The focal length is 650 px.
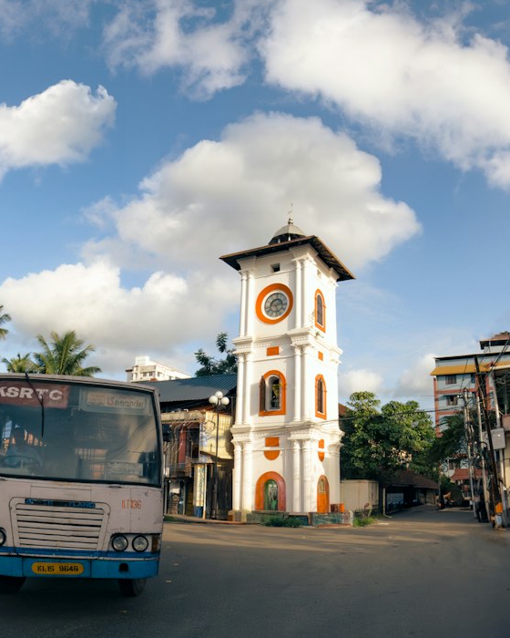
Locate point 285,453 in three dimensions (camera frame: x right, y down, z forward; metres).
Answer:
(1.70, 7.53, 35.53)

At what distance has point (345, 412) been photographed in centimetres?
4895

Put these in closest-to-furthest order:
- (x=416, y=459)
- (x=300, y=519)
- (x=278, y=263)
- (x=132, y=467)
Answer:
(x=132, y=467) < (x=300, y=519) < (x=278, y=263) < (x=416, y=459)

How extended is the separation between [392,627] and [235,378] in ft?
117

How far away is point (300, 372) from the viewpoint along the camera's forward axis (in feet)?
119

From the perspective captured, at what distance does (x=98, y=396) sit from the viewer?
26.7ft

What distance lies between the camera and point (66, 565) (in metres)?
7.04

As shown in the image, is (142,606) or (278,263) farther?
(278,263)

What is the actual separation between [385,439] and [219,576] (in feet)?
108

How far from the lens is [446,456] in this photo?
2023 inches

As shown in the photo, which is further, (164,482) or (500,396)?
(500,396)

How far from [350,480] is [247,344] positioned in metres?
11.0

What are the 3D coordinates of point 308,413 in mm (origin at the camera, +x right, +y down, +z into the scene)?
(2939, 5289, 35533)

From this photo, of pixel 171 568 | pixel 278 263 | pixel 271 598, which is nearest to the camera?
pixel 271 598

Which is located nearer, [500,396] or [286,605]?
[286,605]

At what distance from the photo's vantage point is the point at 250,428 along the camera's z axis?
36.8 m

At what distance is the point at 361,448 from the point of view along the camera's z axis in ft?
140

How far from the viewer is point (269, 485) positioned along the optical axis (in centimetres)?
3556

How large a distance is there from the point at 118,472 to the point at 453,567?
343 inches

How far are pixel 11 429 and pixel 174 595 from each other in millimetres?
3582

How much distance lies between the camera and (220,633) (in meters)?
6.94

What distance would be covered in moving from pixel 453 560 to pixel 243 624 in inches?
342

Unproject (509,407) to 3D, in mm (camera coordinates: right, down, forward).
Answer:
(14683, 5230, 37297)
